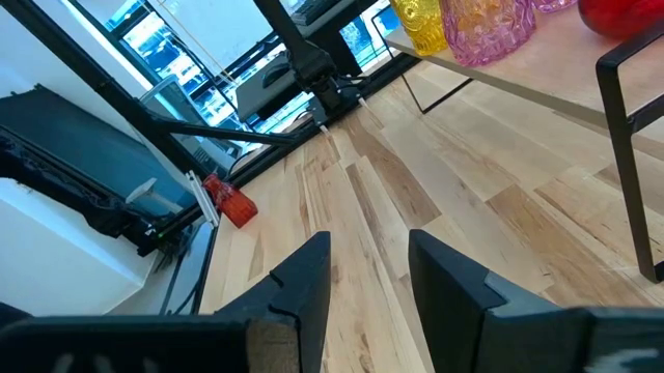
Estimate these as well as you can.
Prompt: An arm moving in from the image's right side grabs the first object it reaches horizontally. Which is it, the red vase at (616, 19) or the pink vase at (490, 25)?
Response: The red vase.

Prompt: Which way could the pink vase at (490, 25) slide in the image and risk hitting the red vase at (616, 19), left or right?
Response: Right.

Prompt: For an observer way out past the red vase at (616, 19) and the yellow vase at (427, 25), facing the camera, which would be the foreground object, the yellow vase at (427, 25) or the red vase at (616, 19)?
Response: The yellow vase.

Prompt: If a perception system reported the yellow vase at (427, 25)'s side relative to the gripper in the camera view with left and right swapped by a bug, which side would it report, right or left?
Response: Left.

